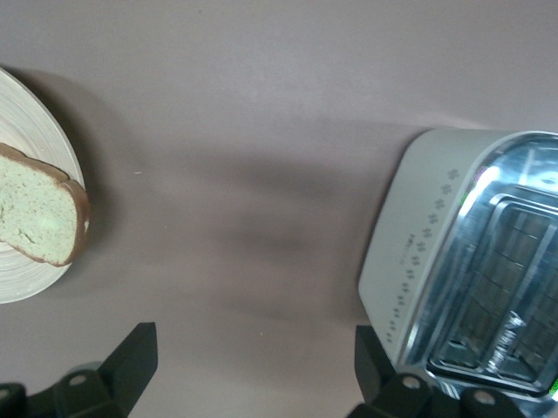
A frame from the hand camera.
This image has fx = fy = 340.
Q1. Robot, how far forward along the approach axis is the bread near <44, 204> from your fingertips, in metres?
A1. 0.235 m

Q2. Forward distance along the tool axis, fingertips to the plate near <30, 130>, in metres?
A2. 0.243 m

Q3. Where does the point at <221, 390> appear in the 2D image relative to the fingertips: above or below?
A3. Below

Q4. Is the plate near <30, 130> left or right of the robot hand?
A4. Left

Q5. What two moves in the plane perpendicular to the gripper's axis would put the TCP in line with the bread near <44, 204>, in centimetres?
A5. 26.4 cm left and 4.0 cm up

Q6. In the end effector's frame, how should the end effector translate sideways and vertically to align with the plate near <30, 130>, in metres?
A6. 0.279 m left and 0.126 m up

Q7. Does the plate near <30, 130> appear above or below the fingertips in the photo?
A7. Above

